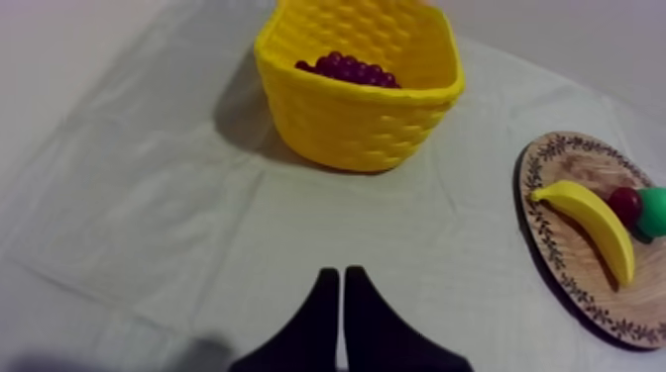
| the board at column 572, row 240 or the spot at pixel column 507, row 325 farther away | board at column 572, row 240 |
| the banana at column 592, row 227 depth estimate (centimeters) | 35 |
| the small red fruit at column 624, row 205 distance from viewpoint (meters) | 0.36 |
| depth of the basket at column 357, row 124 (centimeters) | 31 |
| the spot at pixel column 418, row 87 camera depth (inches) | 17 |
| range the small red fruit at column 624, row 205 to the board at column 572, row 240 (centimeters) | 9 |
